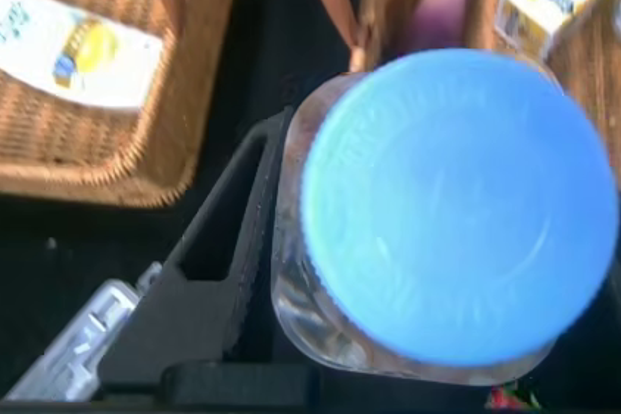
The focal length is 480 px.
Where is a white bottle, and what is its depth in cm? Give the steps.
Location: (84, 58)
Edge pixels: (32, 86), (62, 3)
Size in the image = √((62 - 32)² + (86 - 3)²) = 88 px
Real size ≈ 5.9 cm
Depth = focal length × real size / size in the image = 480 × 5.9 / 88 = 32.2 cm
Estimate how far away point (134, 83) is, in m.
0.30
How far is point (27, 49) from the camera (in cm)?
31.1
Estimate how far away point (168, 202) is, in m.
0.31
